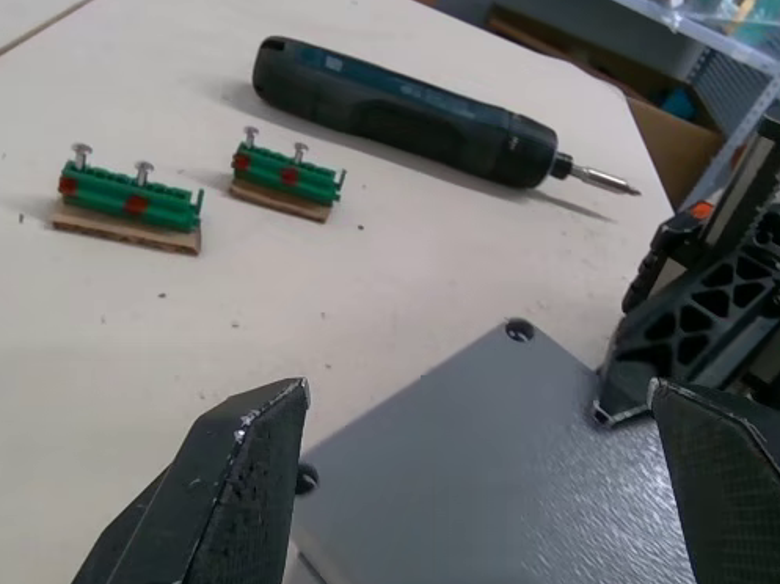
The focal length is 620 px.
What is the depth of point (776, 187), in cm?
16.8
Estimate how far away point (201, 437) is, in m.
0.071
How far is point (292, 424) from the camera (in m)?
0.089
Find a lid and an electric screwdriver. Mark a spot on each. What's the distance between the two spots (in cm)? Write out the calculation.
Lid: pixel (515, 493), depth ≈ 12.5 cm
Electric screwdriver: pixel (407, 113), depth ≈ 32.8 cm
Offset in the image plane ≈ 15.6 cm
Depth offset = 32.8 - 12.5 = 20.3 cm
Straight-line distance = sqrt(offset in the image plane^2 + depth offset^2) = sqrt(15.6^2 + 20.3^2) = 25.6 cm
